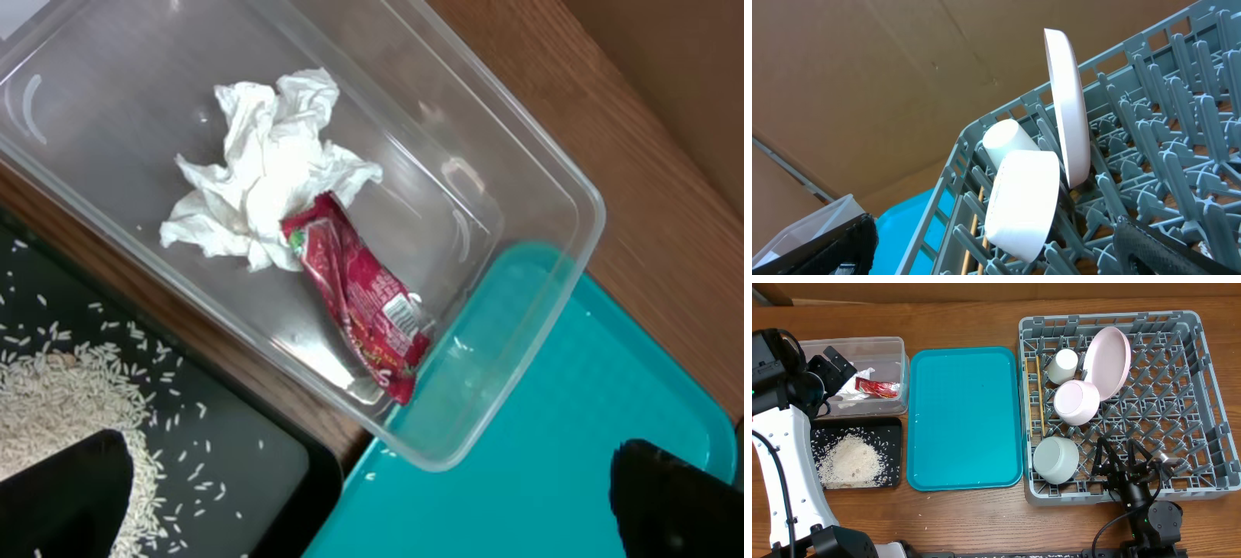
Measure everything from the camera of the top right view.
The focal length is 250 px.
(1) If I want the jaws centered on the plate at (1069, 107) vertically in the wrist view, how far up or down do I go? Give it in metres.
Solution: up: 0.010 metres
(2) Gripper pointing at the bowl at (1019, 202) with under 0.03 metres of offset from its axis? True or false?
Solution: false
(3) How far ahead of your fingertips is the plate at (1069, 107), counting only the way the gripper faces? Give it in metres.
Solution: 0.118 metres
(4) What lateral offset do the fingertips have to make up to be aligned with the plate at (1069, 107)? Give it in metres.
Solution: right: 0.059 metres
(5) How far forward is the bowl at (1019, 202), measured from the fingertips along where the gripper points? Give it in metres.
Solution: 0.110 metres
